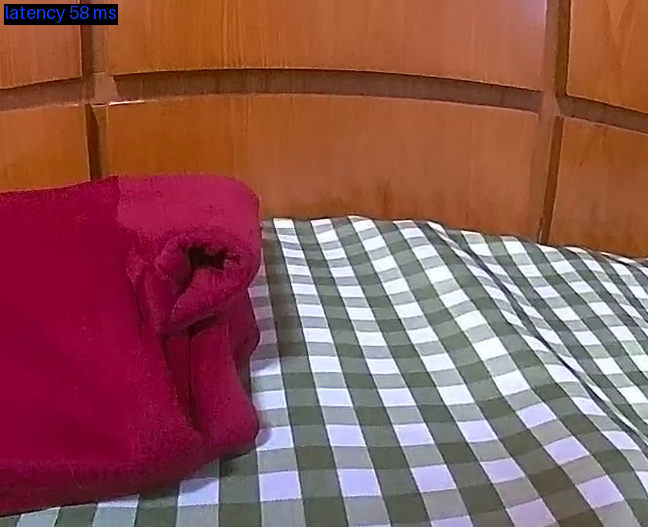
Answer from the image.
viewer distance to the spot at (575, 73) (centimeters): 49
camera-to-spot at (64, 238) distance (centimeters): 26
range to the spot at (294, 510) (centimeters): 19
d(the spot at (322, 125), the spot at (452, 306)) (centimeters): 21
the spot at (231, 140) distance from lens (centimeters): 47
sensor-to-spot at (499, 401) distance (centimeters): 26
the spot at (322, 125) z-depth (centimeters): 48
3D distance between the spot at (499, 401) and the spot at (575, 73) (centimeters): 36
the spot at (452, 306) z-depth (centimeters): 34
